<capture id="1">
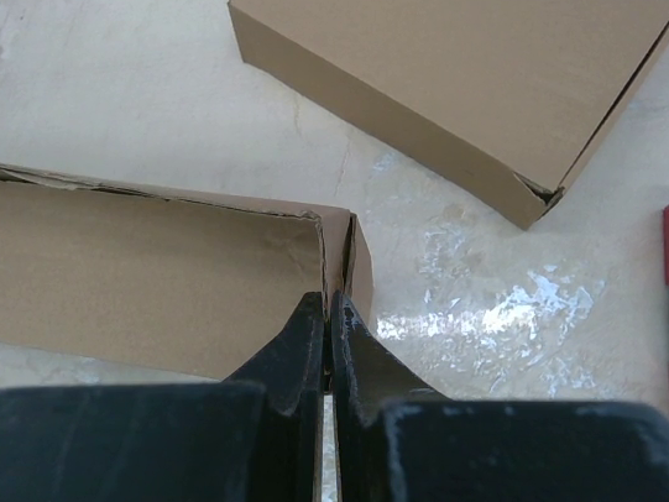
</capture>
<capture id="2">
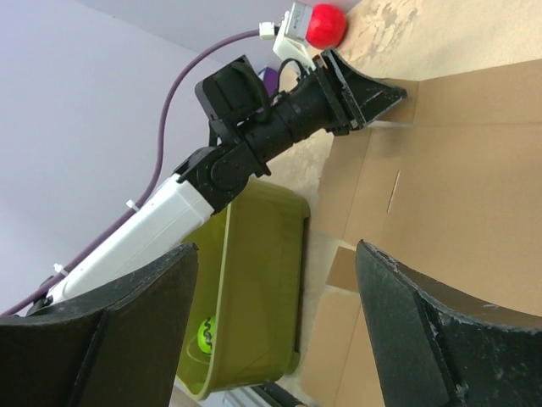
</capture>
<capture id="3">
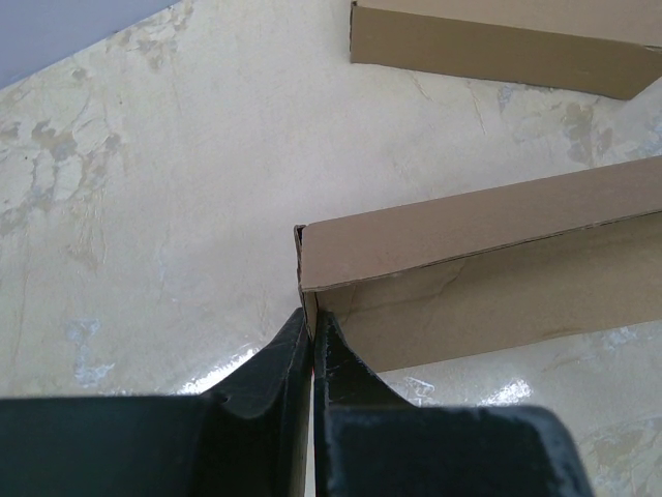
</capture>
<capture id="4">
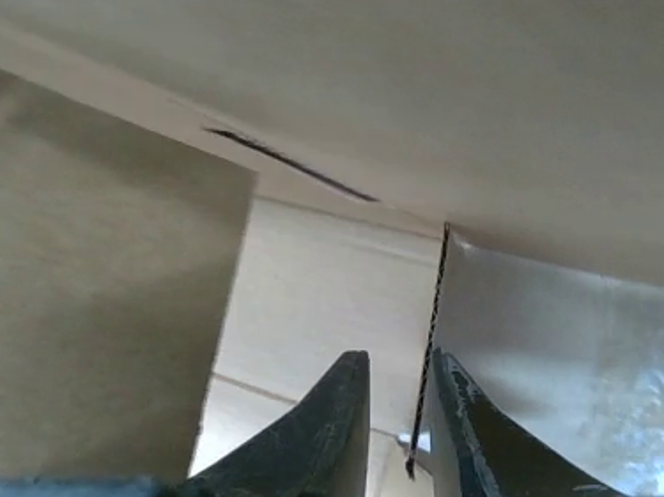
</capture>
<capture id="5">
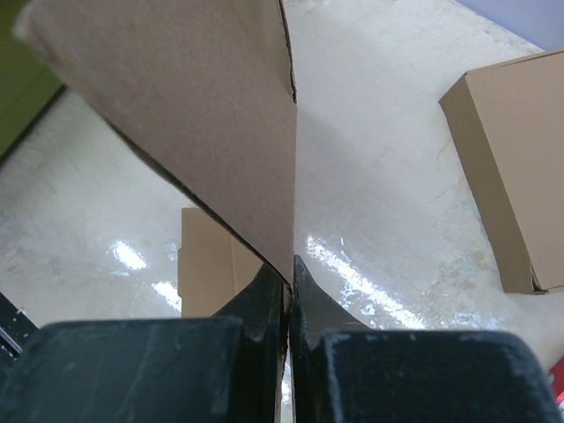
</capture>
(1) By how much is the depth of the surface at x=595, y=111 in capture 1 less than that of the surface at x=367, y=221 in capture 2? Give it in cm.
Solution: 20 centimetres.
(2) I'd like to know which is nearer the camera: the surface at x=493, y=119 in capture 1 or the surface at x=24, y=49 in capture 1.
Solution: The surface at x=493, y=119 in capture 1.
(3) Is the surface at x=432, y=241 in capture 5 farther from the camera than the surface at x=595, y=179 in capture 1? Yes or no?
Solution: Yes.
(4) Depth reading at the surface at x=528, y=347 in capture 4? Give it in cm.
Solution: 19 centimetres.
